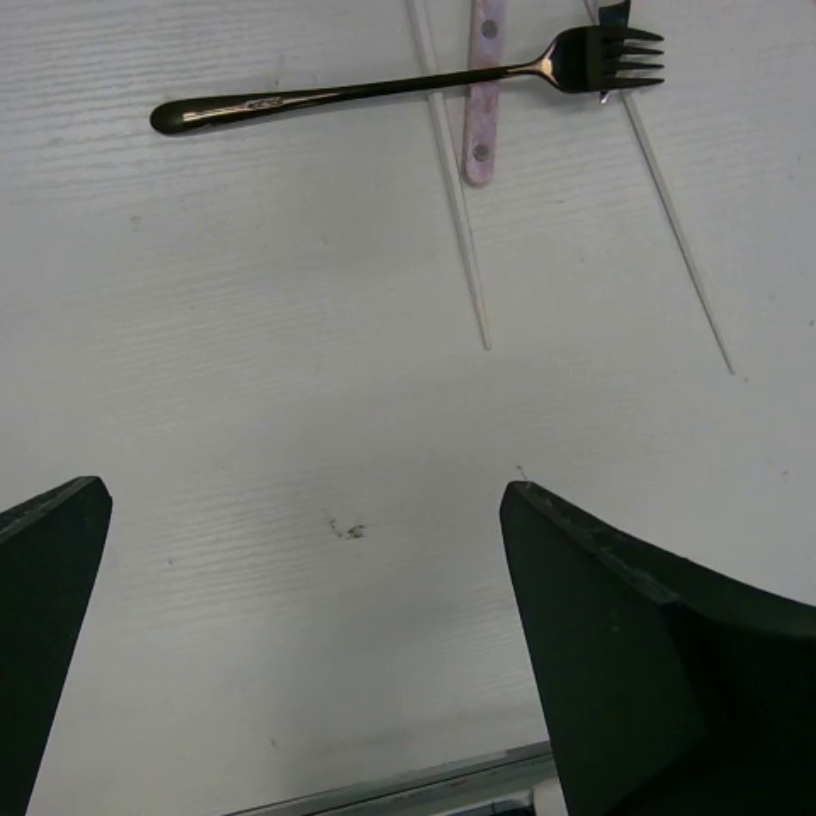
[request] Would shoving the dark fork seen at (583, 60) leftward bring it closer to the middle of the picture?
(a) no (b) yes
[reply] (b) yes
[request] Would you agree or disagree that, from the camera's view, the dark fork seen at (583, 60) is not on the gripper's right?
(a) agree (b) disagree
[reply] (b) disagree
